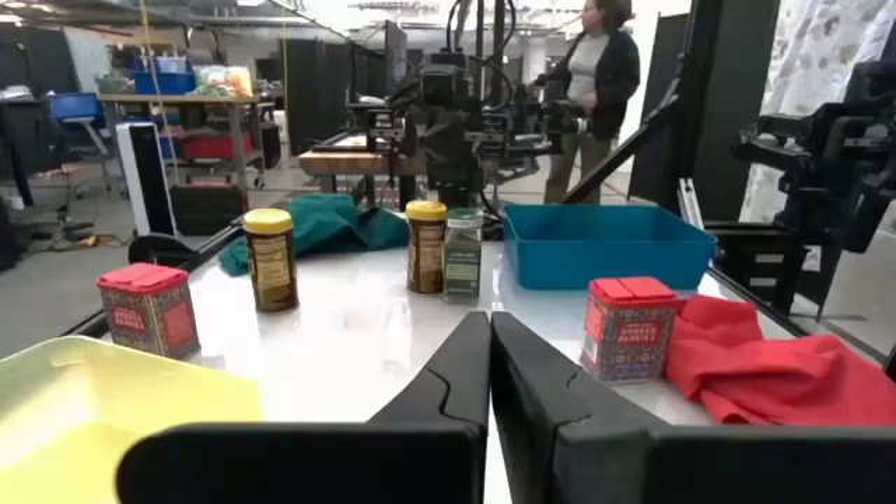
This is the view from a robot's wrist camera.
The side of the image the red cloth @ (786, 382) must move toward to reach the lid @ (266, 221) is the left.
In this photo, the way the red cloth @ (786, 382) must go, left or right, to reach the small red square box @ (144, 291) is left.
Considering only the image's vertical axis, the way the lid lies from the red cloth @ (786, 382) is up.
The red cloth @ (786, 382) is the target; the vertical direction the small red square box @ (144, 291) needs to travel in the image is down.
